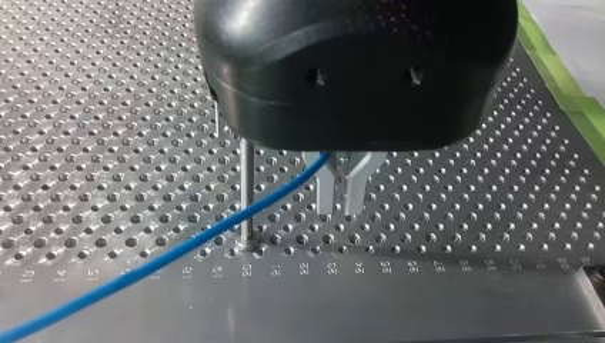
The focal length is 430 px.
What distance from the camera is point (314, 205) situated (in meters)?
0.343

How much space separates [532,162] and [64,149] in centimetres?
41.0

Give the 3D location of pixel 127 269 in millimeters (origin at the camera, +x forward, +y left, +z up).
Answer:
(290, 120, -56)

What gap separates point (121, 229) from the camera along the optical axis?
313mm

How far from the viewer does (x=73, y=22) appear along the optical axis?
47.6 centimetres

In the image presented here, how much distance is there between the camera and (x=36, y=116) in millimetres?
375

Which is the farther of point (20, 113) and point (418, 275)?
point (20, 113)

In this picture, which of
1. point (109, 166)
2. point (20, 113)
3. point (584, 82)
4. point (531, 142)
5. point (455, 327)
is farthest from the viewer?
point (584, 82)

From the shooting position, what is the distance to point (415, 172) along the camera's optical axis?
378 mm

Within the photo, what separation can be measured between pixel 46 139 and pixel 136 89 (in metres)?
0.092

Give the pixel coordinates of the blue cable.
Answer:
[177,247]

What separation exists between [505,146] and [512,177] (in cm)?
4.2

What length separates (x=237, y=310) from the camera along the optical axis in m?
0.280

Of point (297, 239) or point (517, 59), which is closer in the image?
point (297, 239)

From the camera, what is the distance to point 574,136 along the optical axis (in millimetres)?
435

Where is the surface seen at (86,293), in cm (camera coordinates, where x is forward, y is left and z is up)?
(27.6, 14.0, -6.9)

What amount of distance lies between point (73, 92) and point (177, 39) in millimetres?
127

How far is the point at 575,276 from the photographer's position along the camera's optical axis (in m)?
0.324
